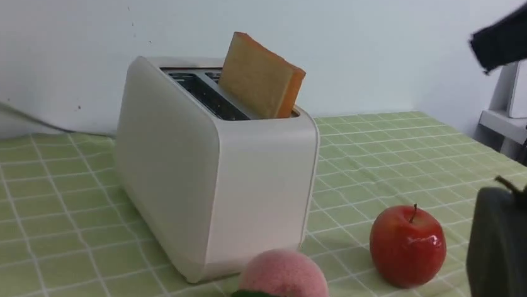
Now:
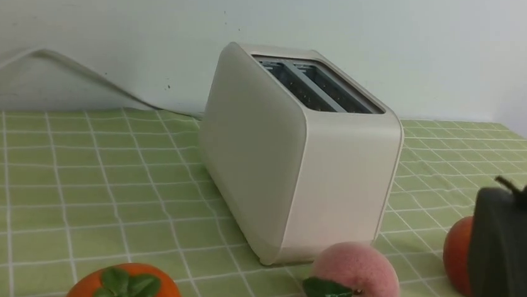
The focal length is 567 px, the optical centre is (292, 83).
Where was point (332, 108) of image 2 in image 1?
[246, 116]
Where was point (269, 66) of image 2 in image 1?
[180, 78]
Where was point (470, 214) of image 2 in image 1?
[395, 204]
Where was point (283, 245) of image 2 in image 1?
[207, 261]
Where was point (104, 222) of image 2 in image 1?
[14, 259]
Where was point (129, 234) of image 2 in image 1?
[43, 270]
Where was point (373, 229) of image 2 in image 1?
[298, 231]
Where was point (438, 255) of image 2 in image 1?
[367, 248]
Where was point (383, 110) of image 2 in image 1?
[297, 113]
